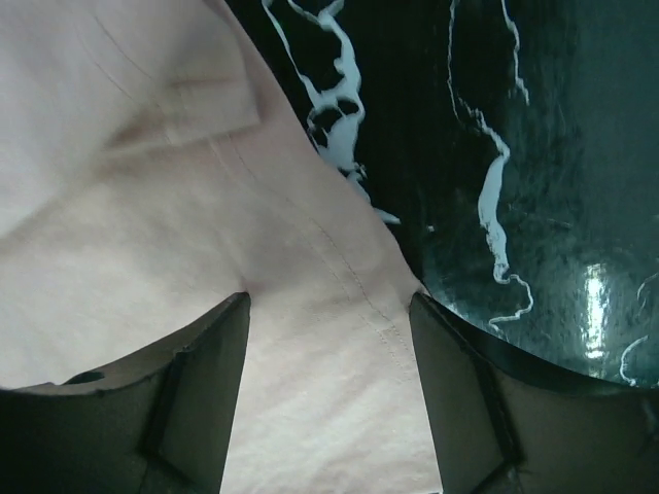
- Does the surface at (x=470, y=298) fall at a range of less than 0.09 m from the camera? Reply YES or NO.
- NO
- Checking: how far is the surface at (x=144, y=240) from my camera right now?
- 0.137 m
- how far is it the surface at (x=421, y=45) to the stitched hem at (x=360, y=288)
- 0.082 m
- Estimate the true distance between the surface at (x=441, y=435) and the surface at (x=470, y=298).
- 0.054 m
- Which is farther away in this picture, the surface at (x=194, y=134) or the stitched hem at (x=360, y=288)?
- the stitched hem at (x=360, y=288)
